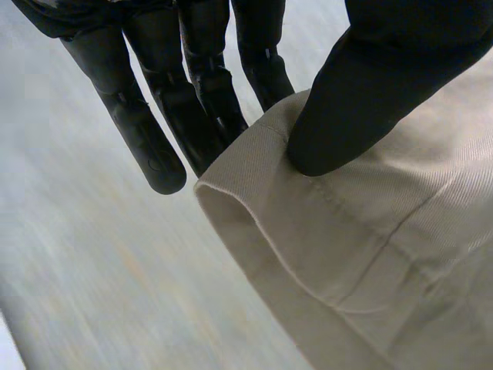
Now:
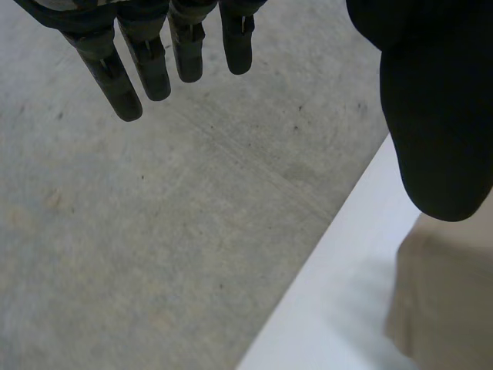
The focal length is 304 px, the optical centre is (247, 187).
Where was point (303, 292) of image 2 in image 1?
out of view
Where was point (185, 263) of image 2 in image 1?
out of view
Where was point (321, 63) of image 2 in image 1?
out of view
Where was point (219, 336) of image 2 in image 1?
out of view
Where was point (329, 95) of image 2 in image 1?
out of view
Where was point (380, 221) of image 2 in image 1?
out of view
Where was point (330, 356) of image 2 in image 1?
out of view
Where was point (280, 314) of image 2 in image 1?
out of view
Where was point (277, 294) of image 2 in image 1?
out of view
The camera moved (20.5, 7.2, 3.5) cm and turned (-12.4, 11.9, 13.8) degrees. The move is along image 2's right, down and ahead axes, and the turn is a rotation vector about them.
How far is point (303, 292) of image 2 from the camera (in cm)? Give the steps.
Match in image 1: out of view, so can't triangulate
Estimated depth ≈ 49.1 cm
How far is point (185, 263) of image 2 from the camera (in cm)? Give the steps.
Match in image 1: out of view, so can't triangulate
Estimated depth ≈ 51.3 cm
